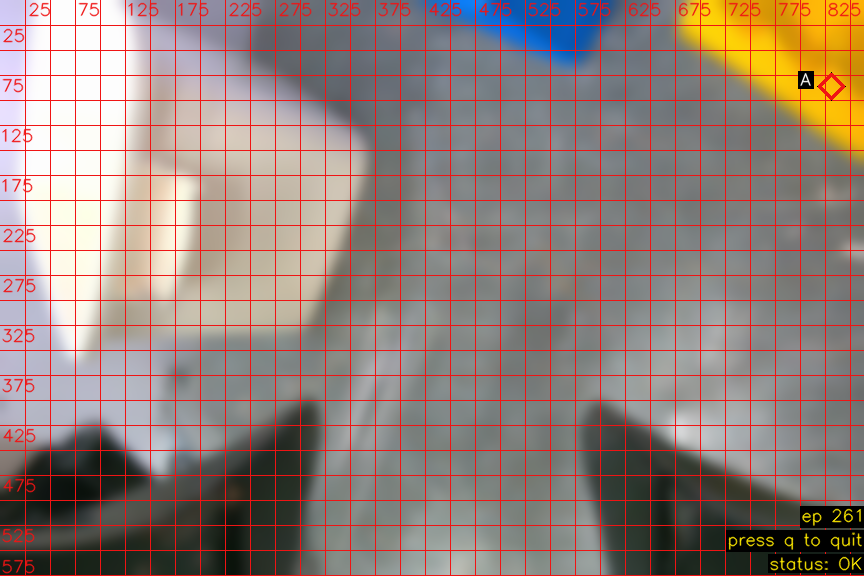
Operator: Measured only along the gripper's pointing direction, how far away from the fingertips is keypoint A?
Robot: about 13cm
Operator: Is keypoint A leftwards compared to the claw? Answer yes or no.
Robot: no
